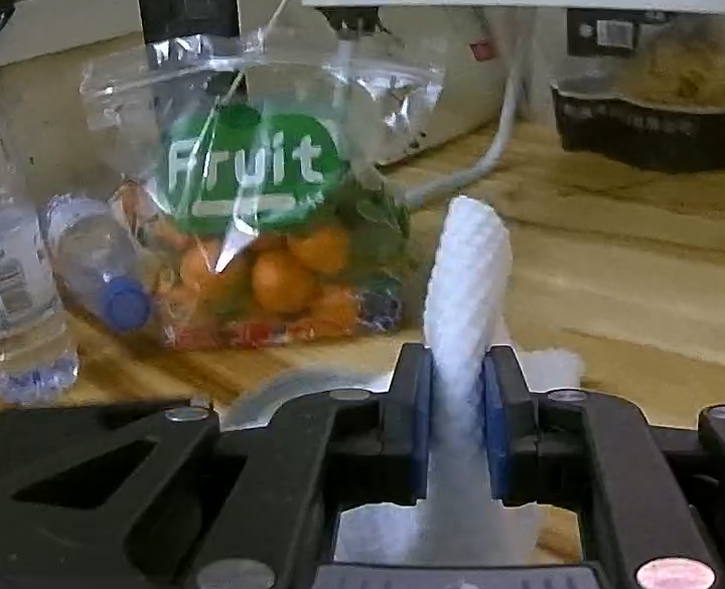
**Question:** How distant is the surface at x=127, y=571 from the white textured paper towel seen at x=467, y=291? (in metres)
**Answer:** ~0.082 metres

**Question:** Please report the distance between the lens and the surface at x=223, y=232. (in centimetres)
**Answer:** ~42.6 centimetres

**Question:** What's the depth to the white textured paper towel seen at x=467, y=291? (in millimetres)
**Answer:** ~129 millimetres

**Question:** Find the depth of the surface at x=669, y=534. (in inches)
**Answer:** ~2.5 inches

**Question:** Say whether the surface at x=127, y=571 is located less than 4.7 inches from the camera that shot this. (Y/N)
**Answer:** Y

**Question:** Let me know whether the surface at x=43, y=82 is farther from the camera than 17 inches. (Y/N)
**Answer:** Y

